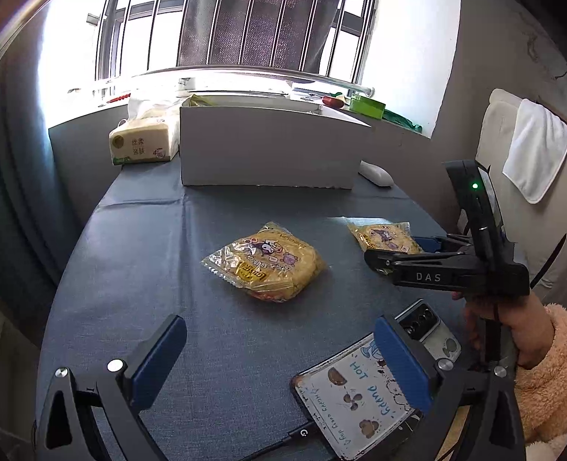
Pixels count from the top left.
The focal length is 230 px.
The camera depth at the point at (310,301) is 18.5 cm.
The 3D distance between the point at (300,113) and the point at (240,181) comes to 13.1 cm.
The distance between the lens and the point at (288,211) is 28.9 cm.
From where the picture was taken, the point at (393,236) is about 25.7 cm away.
The camera depth at the point at (252,104) is 42.5 cm.
